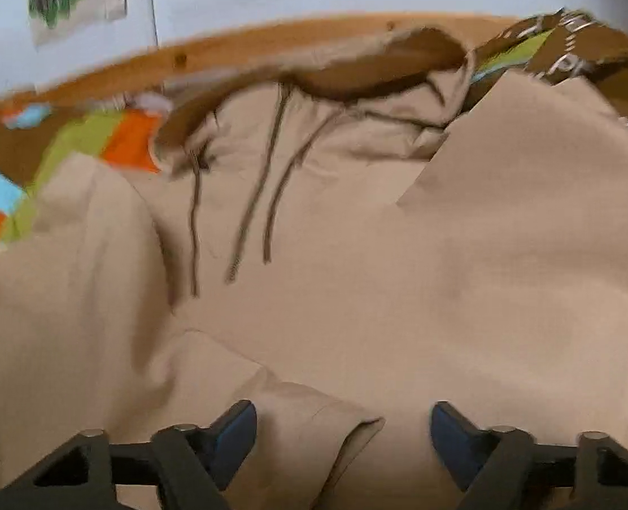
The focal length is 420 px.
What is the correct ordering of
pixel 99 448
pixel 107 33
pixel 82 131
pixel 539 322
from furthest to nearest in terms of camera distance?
pixel 107 33 > pixel 82 131 > pixel 539 322 > pixel 99 448

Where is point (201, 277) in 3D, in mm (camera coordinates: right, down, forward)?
(-81, 15, 297)

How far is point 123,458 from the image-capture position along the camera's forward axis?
7.2 centimetres

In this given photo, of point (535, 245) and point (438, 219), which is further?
point (438, 219)

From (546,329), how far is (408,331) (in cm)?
7.8

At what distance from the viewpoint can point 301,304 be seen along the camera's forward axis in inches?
10.14

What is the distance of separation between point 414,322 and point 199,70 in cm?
46.8

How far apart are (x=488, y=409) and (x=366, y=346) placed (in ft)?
0.270

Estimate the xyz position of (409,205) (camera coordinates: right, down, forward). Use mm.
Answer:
(62, -33, 271)

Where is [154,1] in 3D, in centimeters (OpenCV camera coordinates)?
(-25.7, -41.1, 55.2)

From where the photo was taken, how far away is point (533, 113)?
0.671 ft

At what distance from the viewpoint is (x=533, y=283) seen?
0.177 m

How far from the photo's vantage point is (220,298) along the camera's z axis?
27.8cm

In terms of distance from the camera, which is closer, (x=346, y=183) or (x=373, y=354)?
(x=373, y=354)

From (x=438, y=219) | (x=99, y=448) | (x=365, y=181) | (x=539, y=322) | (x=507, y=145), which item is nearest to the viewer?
(x=99, y=448)

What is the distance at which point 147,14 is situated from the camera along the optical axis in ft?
1.852

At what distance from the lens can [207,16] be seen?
1.796ft

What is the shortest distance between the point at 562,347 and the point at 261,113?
32.4 centimetres

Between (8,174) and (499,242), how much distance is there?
1.825 feet

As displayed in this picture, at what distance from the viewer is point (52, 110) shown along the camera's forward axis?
50.0 centimetres

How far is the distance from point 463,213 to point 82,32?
2.410ft

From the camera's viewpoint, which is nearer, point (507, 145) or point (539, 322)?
point (539, 322)

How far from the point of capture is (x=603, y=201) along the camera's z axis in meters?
0.164
